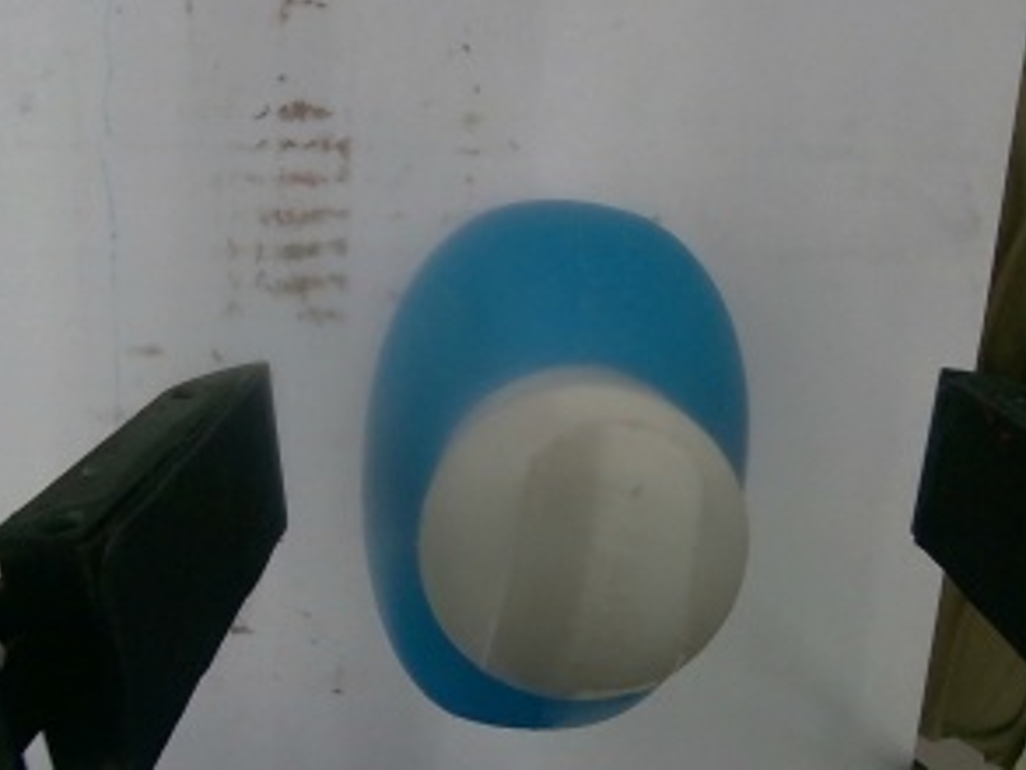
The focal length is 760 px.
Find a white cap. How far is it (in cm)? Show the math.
Location: (586, 523)
Opposite edges: (434, 478), (733, 598)
Span in the image = sqrt((733 - 434)**2 + (598 - 478)**2) = 322 px
Physical span ~ 3.2 cm
Distance = focal length * physical span / span in the image = 760 * 3.2 / 322 = 7.6 cm
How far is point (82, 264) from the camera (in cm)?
25.4
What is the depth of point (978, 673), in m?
0.41
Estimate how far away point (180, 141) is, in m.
0.25
